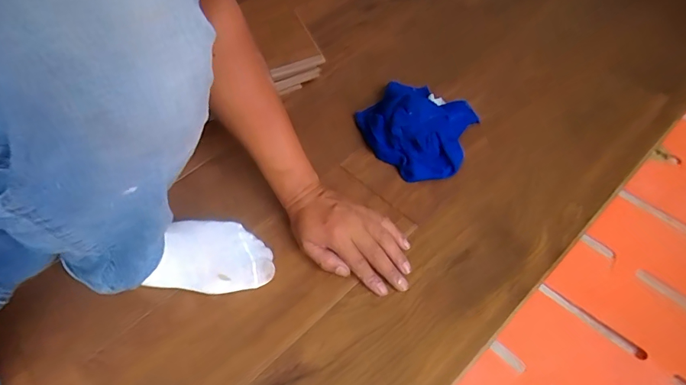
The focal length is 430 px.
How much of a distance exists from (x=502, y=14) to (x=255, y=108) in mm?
578

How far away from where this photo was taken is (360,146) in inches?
25.39

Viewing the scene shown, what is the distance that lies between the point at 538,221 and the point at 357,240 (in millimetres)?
238

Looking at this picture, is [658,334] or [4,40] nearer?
[4,40]

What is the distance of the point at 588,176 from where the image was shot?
62.3 centimetres

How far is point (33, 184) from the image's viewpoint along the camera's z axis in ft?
0.61

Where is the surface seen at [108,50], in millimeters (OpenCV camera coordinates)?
(-87, -52, 160)

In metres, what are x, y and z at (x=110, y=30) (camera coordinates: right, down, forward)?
(-0.085, -0.059, 0.158)

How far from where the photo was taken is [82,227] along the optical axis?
25.0 centimetres

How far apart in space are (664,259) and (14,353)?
833mm

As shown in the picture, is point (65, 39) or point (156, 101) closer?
point (65, 39)

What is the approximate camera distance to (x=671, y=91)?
64.4 centimetres

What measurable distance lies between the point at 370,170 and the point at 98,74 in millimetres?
471

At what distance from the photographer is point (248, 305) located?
0.51m

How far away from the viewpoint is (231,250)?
51.8cm

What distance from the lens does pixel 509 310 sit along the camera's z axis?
0.48 metres

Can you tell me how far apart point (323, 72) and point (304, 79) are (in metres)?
0.03

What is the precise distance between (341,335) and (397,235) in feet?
0.45

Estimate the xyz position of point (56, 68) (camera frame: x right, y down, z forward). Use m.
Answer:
(-0.101, -0.044, 0.152)

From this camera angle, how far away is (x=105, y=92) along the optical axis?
167 mm

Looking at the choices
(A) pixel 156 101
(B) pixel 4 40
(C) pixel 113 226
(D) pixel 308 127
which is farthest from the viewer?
(D) pixel 308 127

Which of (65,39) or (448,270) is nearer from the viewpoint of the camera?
(65,39)

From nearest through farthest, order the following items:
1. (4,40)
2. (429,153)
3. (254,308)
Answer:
(4,40) < (254,308) < (429,153)
